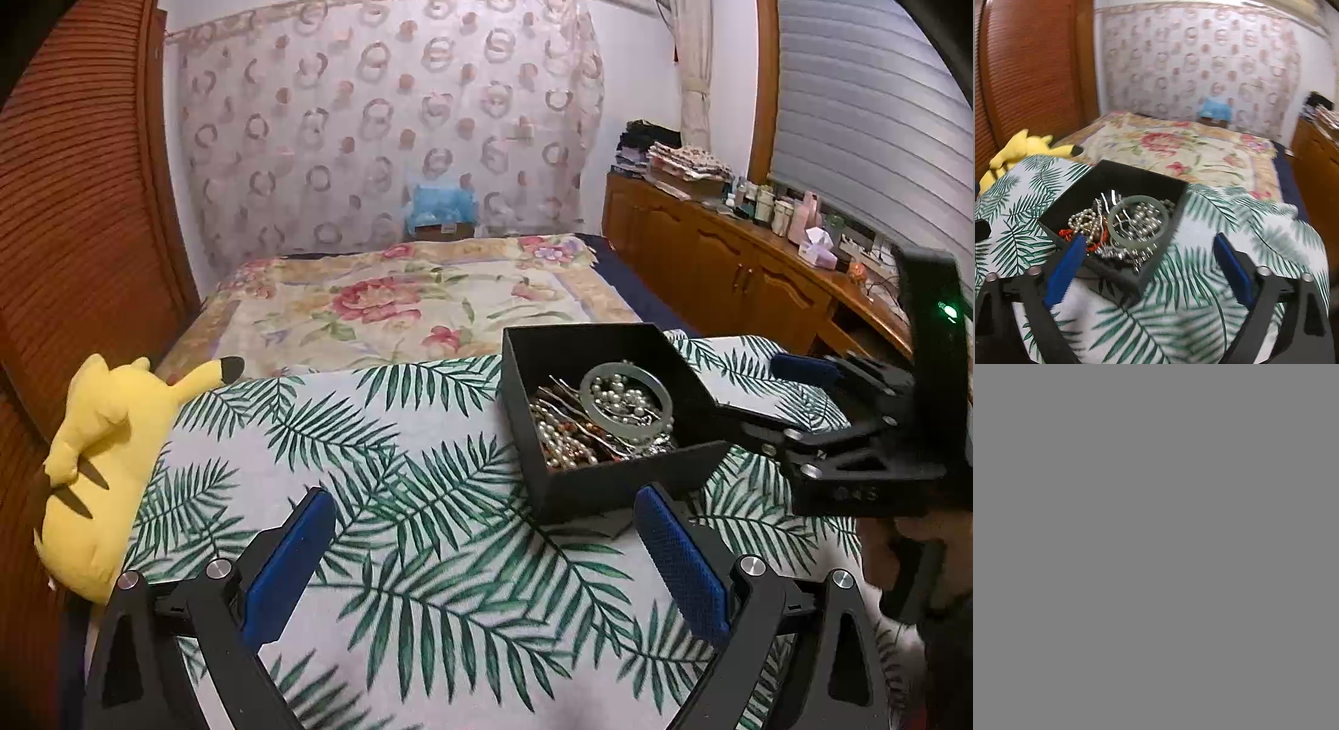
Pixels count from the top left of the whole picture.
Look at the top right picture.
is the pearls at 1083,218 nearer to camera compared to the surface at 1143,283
No.

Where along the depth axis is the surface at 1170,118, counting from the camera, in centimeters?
197.1

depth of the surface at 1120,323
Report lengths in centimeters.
12.2

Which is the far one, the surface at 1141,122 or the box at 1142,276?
surface at 1141,122

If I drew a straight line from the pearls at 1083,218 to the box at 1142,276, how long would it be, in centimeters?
12.4

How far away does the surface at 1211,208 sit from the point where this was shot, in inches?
9.4

